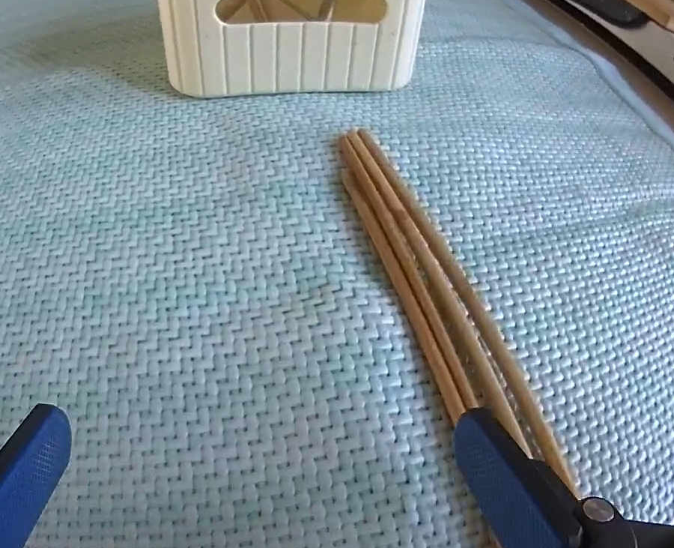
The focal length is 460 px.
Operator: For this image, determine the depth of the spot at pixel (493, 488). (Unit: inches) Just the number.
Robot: 3.6
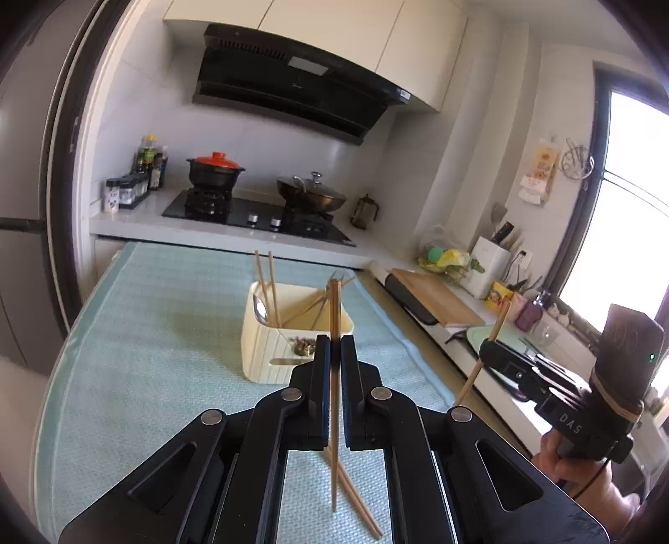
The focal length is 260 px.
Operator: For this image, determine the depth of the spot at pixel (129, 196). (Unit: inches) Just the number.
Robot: 25.4
